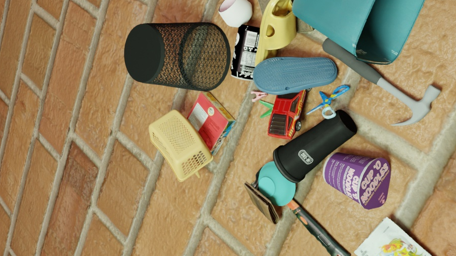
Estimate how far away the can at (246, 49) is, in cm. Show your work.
Edge pixels: (249, 25), (240, 79)
Real span across the line of sight ≈ 15.2 cm
Apparent span = √((249 - 240)² + (79 - 25)²) = 55 px
Focal length ≈ 460 px
Distance = focal length · real span / apparent span = 460 · 15.2 / 55 = 127.1 cm
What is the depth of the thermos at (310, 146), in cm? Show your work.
Edge pixels: (280, 172), (347, 113)
Real span across the line of sight ≈ 22.4 cm
Apparent span = √((347 - 280)² + (172 - 113)²) = 89 px
Distance = focal length · real span / apparent span = 460 · 22.4 / 89 = 115.8 cm
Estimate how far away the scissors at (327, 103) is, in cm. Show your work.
Edge pixels: (306, 114), (349, 87)
Real span across the line of sight ≈ 12.7 cm
Apparent span = √((349 - 306)² + (114 - 87)²) = 51 px
Distance = focal length · real span / apparent span = 460 · 12.7 / 51 = 114.5 cm
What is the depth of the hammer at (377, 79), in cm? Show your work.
Edge pixels: (321, 44), (437, 97)
Real span across the line of sight ≈ 30.1 cm
Apparent span = √((437 - 321)² + (97 - 44)²) = 128 px
Distance = focal length · real span / apparent span = 460 · 30.1 / 128 = 108.2 cm
